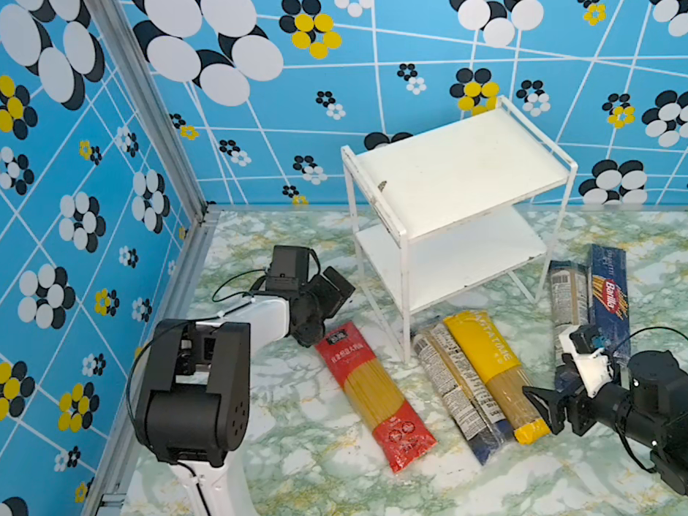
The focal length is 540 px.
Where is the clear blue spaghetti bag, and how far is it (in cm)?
(444, 363), 94.2 cm
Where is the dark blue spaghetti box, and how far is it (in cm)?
(602, 261), 108.3 cm
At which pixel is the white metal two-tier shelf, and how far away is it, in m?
(442, 210), 0.766 m
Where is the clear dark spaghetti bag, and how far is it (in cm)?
(569, 282), 105.5 cm
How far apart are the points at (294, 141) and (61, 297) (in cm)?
52.2
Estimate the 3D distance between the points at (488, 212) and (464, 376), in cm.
31.4
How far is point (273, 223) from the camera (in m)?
1.204
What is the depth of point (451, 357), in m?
0.950
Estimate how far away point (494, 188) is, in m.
0.793
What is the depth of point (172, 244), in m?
1.175
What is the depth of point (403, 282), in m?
0.786
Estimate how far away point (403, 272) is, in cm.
76.8
